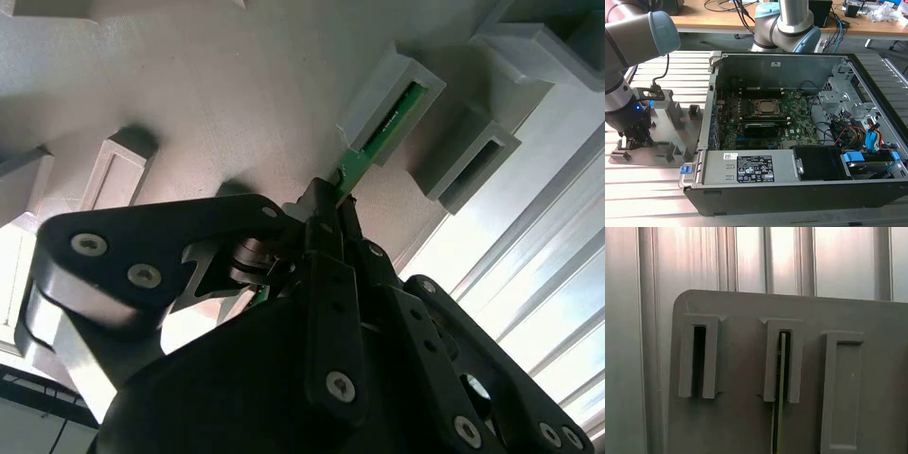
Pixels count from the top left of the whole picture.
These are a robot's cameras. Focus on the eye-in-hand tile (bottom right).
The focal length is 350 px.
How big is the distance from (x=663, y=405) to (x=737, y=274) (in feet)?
0.250

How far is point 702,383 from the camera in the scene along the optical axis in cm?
15.7

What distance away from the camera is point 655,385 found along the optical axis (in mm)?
174

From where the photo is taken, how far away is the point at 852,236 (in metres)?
0.182

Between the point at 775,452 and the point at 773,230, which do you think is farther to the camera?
the point at 773,230

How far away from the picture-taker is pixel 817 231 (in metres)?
0.181

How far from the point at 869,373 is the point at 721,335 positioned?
2.90 inches

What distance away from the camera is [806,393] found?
0.166 metres

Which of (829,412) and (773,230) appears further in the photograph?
(773,230)

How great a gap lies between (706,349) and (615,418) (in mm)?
64

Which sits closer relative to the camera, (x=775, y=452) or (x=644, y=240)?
(x=775, y=452)

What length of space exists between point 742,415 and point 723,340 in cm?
3.6

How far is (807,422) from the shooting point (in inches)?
6.53

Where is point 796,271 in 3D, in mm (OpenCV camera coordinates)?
(20, -35, 180)

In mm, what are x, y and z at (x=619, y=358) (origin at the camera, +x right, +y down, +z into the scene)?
(-69, 9, 173)

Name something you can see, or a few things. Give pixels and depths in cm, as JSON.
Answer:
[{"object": "thin green ram stick", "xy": [780, 406], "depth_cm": 14.7}]

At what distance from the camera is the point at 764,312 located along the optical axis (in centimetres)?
16.8

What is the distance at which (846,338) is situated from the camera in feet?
0.523
